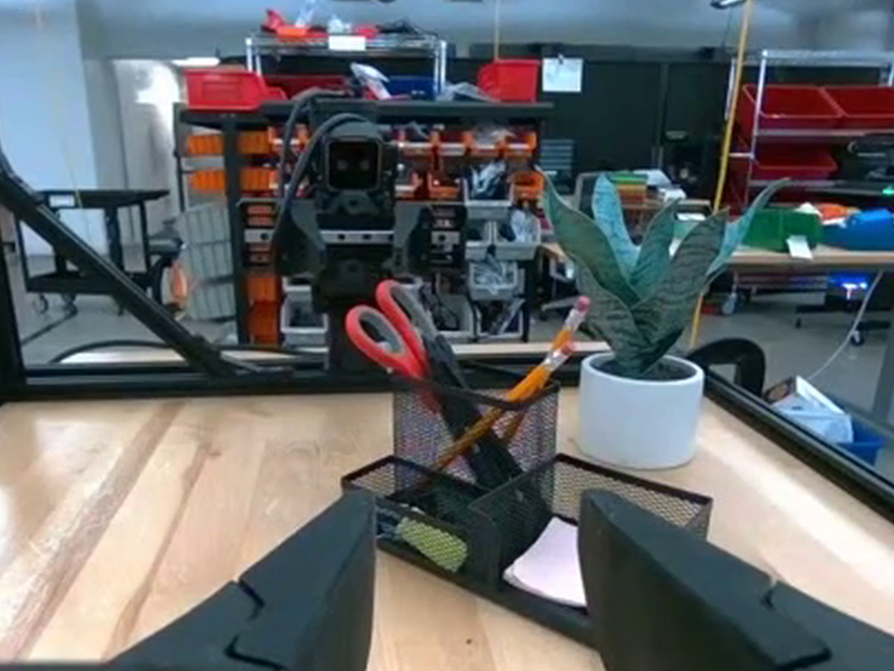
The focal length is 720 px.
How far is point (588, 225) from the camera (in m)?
0.536
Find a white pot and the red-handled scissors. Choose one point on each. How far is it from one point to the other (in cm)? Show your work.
White pot: at (637, 412), depth ≈ 56.3 cm
Red-handled scissors: at (399, 323), depth ≈ 49.6 cm
Difference across the image ≈ 19.6 cm
Depth difference = 56.3 − 49.6 = 6.7 cm
Total distance = √(difference across the image² + depth difference²) = √(19.6² + 6.7²) = 20.7 cm
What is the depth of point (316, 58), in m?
3.554
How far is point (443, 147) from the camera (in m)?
2.201
